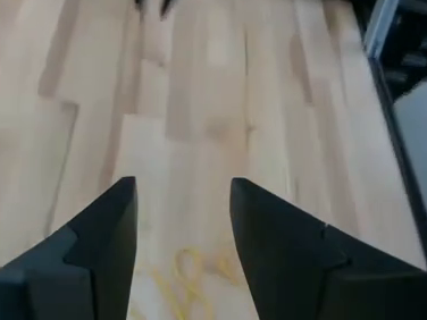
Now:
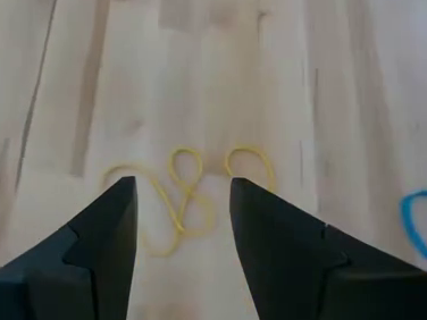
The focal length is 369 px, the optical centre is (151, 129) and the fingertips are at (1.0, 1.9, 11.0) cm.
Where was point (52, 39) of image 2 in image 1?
[73, 147]
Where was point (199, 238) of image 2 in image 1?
out of view
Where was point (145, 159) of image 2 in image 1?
[153, 260]
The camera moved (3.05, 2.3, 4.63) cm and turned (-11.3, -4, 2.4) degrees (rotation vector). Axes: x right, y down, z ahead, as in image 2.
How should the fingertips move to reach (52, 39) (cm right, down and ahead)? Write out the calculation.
Match in image 1: (73, 147)
Lens distortion: small
With the camera's turn undone = (73, 147) rotated by (11.3, 4, -2.4) degrees = (98, 77)
Shift in x = 98 - 52 = 46 px
Pixels from centre = 98 - 151 = -53 px
Depth = (focal length * move right - pixels from centre * move ahead) / shift = (369 * 3.05 - (-53) * 4.63) / 46 = (1125.45 - (-245.39)) / 46 = 1370.84 / 46 = 29.8 cm
Right of the camera = (x - centre x) * depth / focal length = (52 - 151) * 29.8 / 369 = -8.0 cm
Down from the camera = (y - centre y) * depth / focal length = (39 - 129) * 29.8 / 369 = -7.3 cm
From the fingertips = (right, down, depth) - fingertips = (-8.0, -7.3, 29.8) - (1.0, 1.9, 11.0) = (-9.0, -9.2, 18.8) cm
Would closing now pinch that exact spot? no
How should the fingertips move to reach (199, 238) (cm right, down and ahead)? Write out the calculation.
Match in image 1: out of view, so can't triangulate
Depth by eye ~ 25.7 cm
Right of the camera = (x - centre x) * depth / focal length = (199 - 151) * 25.7 / 369 = 3.3 cm
Down from the camera = (y - centre y) * depth / focal length = (238 - 129) * 25.7 / 369 = 7.6 cm
From the fingertips = (right, down, depth) - fingertips = (3.3, 7.6, 25.7) - (1.0, 1.9, 11.0) = (2.3, 5.7, 14.7) cm
Would closing now pinch that exact spot? no
